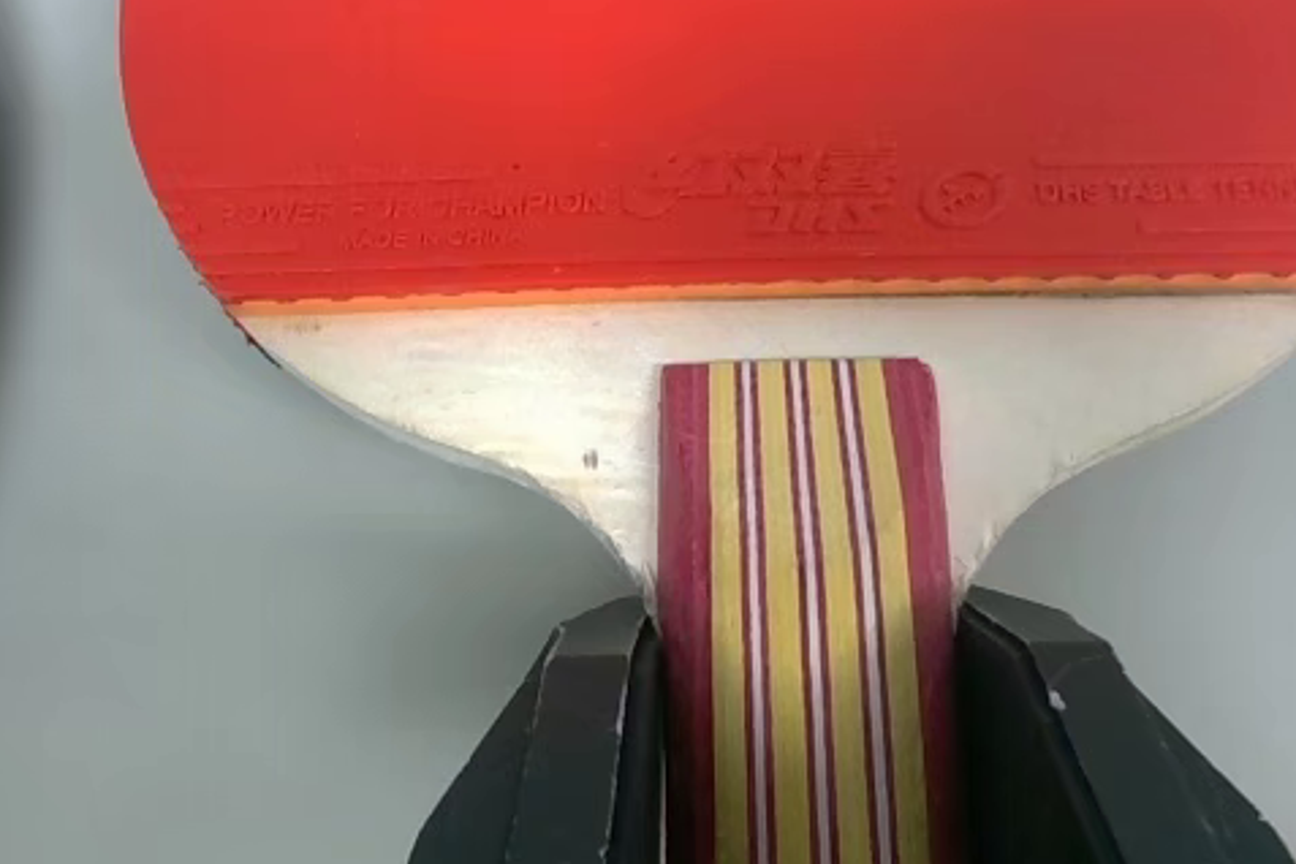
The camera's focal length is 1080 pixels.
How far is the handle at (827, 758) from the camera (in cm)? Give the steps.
Physical span ≈ 2.1 cm
Edges: (671, 763), (950, 755)
Span in the image = √((950 − 671)² + (763 − 755)²) = 279 px
Depth = focal length × physical span / span in the image = 1080 × 2.1 / 279 = 8.1 cm
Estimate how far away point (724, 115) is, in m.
0.105
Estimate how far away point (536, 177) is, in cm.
10.4
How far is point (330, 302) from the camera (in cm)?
10.4
